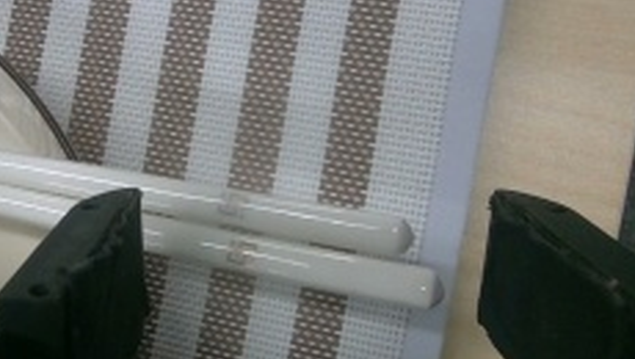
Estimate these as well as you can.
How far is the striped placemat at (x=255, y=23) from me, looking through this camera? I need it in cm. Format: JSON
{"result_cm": 15.3}
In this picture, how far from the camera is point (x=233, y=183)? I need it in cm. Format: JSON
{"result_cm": 15.2}
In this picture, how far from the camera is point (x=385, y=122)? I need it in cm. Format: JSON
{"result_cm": 15.0}
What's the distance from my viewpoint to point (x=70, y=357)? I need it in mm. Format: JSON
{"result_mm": 65}
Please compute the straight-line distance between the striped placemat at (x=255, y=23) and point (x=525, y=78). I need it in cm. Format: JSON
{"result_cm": 7.3}
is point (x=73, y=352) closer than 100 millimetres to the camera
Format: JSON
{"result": true}
